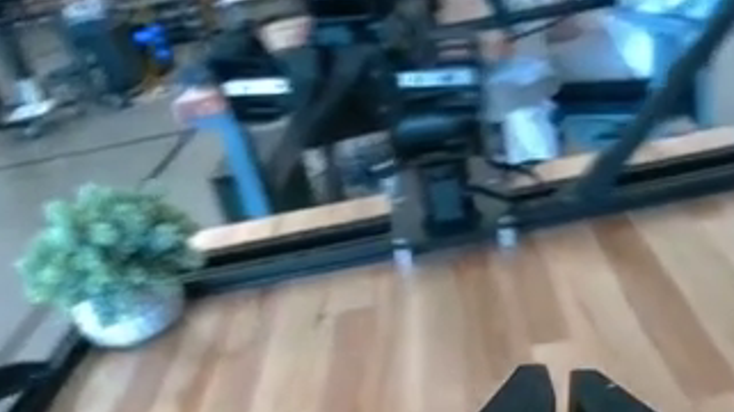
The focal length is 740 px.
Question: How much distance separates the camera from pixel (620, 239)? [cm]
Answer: Estimated at 68.8 centimeters.

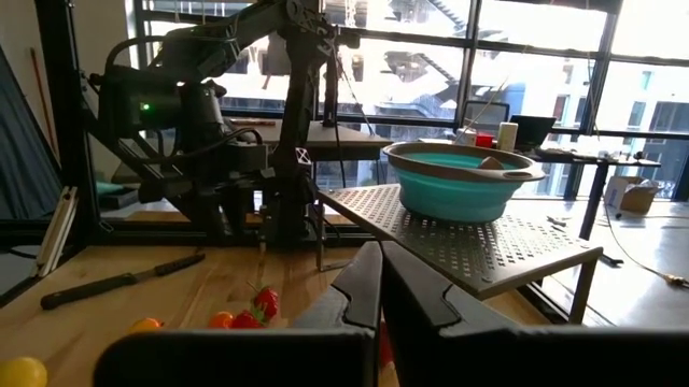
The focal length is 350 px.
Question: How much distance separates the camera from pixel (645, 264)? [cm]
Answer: Estimated at 265.2 centimeters.

